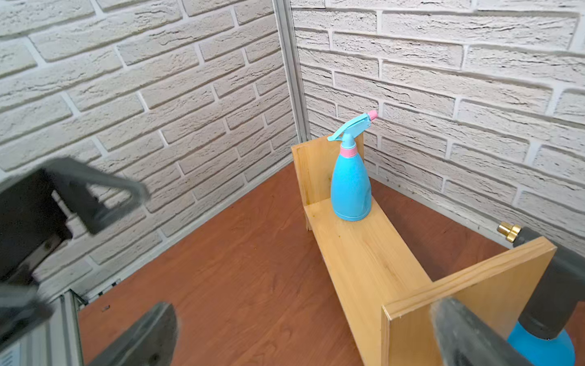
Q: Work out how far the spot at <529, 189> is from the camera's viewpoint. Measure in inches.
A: 18.8
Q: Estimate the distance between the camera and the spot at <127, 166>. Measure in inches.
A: 25.5
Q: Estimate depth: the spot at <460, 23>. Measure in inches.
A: 16.7
